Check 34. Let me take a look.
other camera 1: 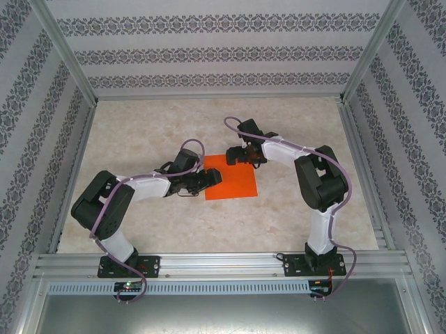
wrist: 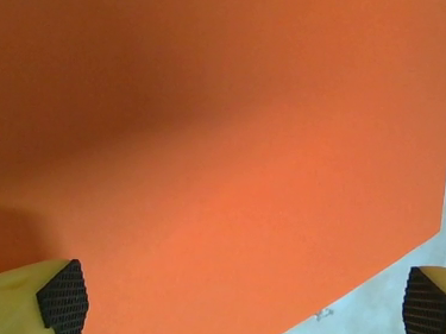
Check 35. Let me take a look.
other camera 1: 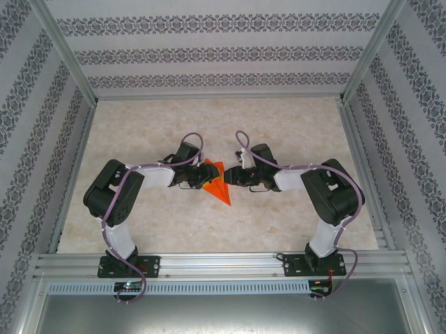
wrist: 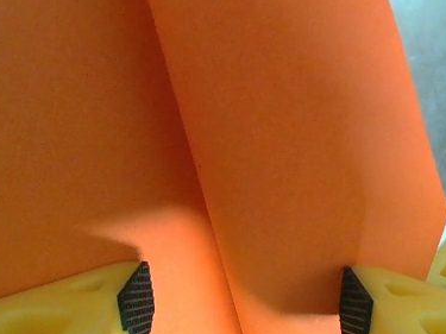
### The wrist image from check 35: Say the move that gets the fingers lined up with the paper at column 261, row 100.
Right by 0.2 cm / up by 4.1 cm

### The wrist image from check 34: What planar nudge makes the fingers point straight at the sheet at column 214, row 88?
Left by 0.8 cm / up by 2.5 cm

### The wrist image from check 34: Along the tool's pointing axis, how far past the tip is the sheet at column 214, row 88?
4.2 cm

